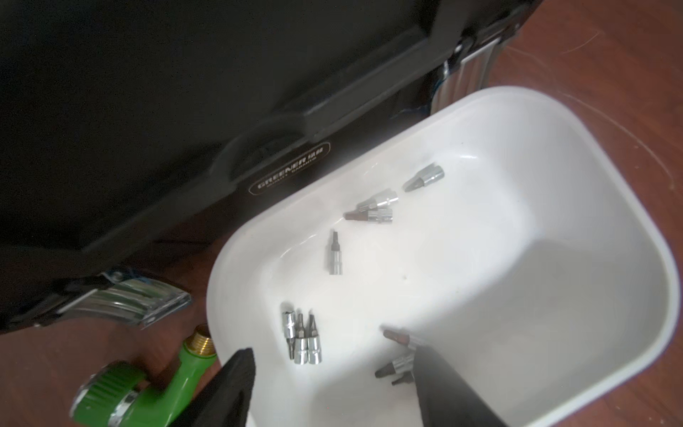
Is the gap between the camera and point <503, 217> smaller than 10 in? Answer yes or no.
Yes.
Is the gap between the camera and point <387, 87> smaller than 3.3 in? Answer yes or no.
No.
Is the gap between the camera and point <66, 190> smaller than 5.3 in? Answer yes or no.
Yes.
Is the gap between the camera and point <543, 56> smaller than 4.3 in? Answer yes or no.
No.
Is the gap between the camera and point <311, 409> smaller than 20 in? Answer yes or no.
Yes.
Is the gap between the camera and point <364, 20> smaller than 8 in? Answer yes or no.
Yes.
